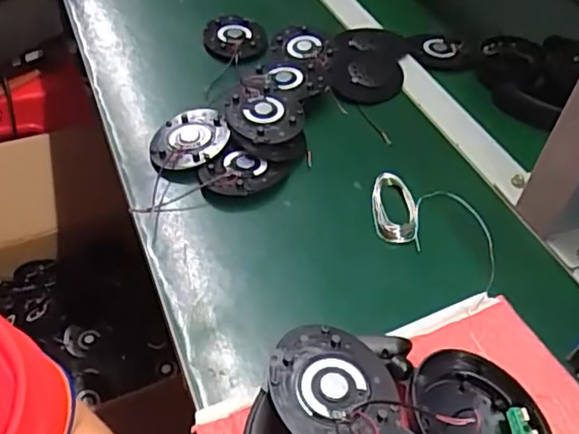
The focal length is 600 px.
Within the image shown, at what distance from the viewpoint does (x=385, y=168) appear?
51.3 centimetres

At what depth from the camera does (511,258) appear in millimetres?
503

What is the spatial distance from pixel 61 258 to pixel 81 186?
135 millimetres

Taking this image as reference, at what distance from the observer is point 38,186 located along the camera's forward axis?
39.78 inches

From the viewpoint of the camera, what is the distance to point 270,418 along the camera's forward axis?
1.101 feet

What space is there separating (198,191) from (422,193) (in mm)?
185

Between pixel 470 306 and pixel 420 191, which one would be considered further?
pixel 420 191

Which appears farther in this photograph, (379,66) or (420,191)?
(379,66)

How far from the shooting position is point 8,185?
40.19 inches

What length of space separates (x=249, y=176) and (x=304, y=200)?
50 millimetres

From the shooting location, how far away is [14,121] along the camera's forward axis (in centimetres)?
99.7

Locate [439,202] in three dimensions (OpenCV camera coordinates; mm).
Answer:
(124, -12, 498)

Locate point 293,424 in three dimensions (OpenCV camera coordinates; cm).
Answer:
(0.2, 11.3, 33.0)

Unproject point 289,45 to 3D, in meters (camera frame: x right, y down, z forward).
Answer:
(0.000, -0.182, 0.628)

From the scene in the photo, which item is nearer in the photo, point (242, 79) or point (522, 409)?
point (522, 409)

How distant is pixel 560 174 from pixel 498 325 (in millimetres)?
126

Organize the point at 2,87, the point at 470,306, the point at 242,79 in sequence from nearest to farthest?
the point at 470,306 < the point at 242,79 < the point at 2,87

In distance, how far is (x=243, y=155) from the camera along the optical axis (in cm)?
50.9

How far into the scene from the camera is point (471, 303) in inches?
16.85

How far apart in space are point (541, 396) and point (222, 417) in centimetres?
19.8

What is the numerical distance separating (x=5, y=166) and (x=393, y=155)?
29.92 inches

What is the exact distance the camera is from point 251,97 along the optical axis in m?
0.542

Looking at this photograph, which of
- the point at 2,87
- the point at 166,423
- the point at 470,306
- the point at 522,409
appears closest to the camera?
the point at 522,409
